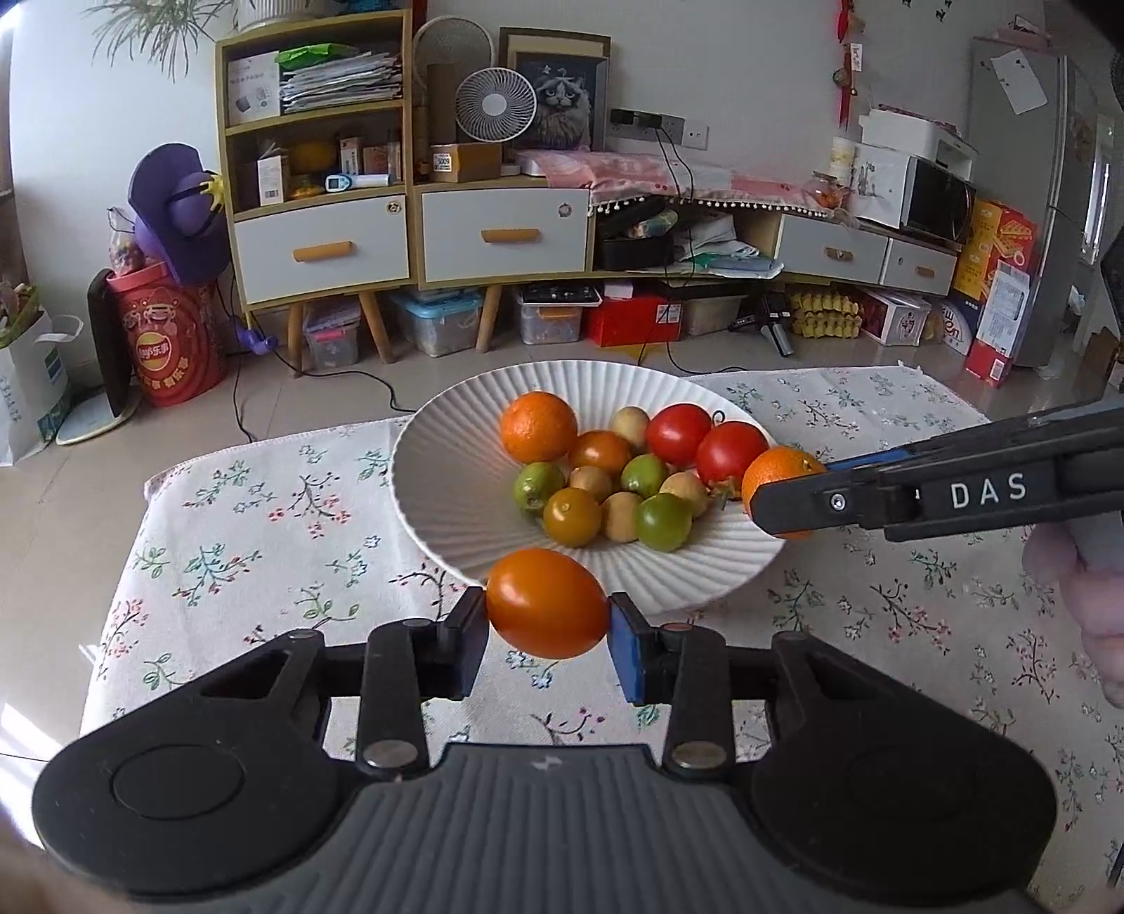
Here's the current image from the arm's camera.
Q1. What's bigger in reality, the red bucket @ column 169, row 325 or the green lime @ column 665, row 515? Answer in JSON.
A1. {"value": "red bucket"}

Q2. Where the white ribbed plate @ column 454, row 474 is the reference, is the large red tomato @ column 673, row 436 right or left of it in the photo? Answer in JSON.
A2. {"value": "right"}

Q3. When the green lime is moved to the white ribbed plate @ column 454, row 474, does it go right or left in the photo? Answer in JSON.
A3. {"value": "left"}

Q4. Along the horizontal axis of the image, is the green lime left or right of the cloth @ column 259, row 541? Answer in JSON.
A4. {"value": "right"}

Q5. one word, left or right: which side of the green lime is the red bucket @ column 169, row 325 on in the picture? Answer in JSON.
A5. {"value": "left"}

